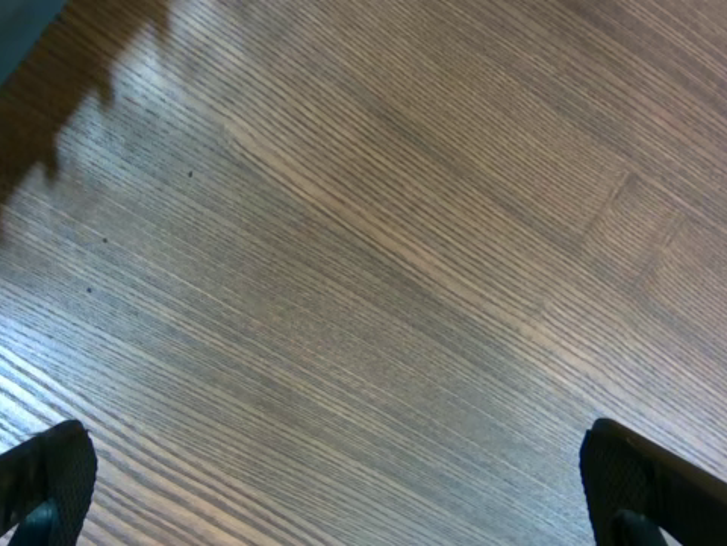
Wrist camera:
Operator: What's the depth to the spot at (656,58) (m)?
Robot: 0.238
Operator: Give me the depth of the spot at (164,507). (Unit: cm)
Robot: 21.4
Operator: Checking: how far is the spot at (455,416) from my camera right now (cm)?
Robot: 23.2
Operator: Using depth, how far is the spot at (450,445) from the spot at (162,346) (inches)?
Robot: 5.5
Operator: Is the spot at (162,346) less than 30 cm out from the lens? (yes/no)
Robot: yes
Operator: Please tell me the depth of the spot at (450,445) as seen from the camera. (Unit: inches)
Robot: 9.2
